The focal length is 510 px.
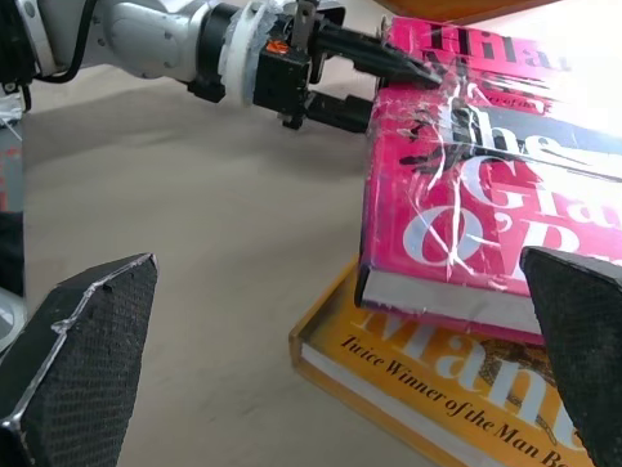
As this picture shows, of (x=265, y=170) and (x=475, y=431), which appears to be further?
(x=265, y=170)

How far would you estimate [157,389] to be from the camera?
215 mm

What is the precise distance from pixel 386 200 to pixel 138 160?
0.581 feet

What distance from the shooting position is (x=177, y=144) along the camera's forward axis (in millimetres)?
327

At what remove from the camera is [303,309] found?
0.246 m

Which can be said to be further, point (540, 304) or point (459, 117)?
point (459, 117)

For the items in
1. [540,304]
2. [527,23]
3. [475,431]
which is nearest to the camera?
[540,304]

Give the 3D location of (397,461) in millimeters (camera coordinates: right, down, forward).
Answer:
(33, 88, 201)

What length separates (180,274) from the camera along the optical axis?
0.257 meters

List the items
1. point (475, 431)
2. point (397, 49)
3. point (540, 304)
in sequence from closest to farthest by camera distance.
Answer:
point (540, 304), point (475, 431), point (397, 49)

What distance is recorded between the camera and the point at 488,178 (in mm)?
229

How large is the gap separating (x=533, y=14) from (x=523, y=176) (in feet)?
1.146

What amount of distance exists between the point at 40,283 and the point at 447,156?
0.685ft

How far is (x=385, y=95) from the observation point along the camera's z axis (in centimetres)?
27.8

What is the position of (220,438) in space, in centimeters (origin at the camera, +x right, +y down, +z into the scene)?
(-3.6, 8.1, 20.3)

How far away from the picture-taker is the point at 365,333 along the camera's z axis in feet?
0.733

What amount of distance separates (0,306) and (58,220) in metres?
0.161

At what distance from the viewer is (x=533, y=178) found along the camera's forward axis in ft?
0.756

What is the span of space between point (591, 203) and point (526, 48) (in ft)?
0.517

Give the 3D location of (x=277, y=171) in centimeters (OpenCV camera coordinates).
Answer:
(-2.1, -3.8, 31.3)

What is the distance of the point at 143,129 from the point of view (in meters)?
0.337

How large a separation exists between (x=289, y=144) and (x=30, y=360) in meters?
0.280

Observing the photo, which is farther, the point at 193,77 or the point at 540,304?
the point at 193,77
